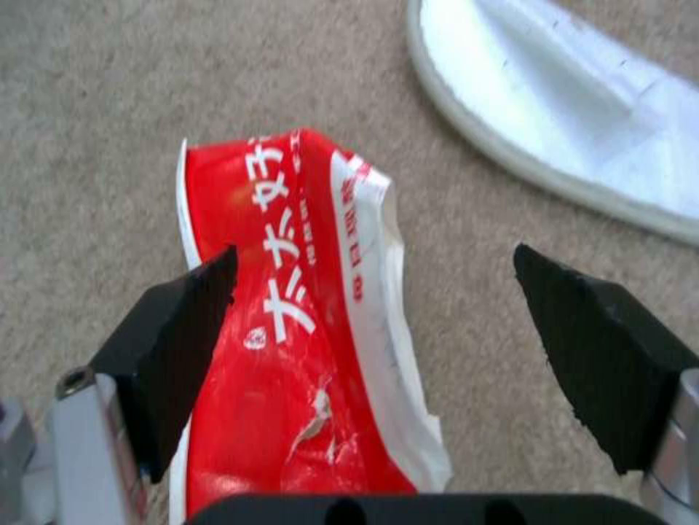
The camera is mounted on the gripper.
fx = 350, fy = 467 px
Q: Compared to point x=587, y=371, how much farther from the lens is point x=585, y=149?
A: 0.091 m.
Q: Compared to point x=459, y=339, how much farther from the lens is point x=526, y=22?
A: 0.025 m.
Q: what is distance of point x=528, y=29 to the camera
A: 0.188 m.
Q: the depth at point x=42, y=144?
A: 0.186 m.
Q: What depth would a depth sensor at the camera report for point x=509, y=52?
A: 0.188 m.
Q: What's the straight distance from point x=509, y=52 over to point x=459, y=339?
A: 0.119 m.
